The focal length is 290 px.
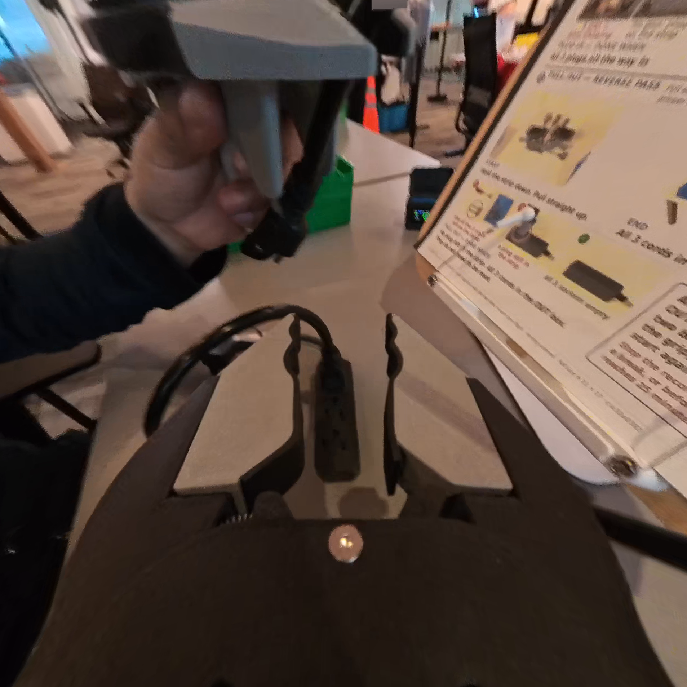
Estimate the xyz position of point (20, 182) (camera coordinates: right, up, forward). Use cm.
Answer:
(-380.9, 190.3, 344.1)

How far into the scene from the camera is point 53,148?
3943mm

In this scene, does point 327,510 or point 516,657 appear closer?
point 516,657

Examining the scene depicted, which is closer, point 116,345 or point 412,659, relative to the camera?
point 412,659

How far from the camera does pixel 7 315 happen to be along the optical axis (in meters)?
0.256

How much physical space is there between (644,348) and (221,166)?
10.38 inches

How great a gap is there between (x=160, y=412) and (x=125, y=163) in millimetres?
4730

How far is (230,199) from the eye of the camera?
0.522 ft

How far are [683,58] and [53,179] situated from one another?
17.111 feet

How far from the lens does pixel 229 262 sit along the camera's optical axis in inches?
20.30

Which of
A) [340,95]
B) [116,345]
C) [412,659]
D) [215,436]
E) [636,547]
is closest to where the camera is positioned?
[412,659]

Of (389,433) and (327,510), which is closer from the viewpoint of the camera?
(389,433)

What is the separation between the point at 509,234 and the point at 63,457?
0.588 meters

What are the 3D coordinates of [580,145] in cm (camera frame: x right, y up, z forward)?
(16.7, 14.0, 20.3)

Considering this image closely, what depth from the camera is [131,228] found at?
204mm

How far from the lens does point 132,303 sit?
0.244 m

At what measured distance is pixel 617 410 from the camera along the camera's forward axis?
0.564ft

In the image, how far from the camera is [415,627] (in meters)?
0.041

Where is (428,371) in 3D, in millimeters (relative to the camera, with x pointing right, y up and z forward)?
(28, -9, 96)

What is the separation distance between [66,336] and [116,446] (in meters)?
0.116

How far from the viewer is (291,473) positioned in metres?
0.073

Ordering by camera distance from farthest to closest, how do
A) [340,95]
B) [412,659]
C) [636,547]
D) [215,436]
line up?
1. [636,547]
2. [340,95]
3. [215,436]
4. [412,659]

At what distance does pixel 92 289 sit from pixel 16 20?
654.2 centimetres
